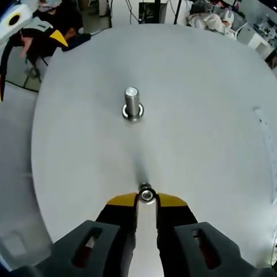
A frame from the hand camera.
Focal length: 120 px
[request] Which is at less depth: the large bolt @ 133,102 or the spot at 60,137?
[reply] the large bolt @ 133,102
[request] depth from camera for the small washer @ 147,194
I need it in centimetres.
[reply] about 11.7 cm
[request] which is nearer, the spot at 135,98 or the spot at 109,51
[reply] the spot at 135,98
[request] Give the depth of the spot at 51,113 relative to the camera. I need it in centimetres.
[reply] about 21.9 cm
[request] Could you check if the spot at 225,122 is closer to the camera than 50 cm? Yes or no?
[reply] yes
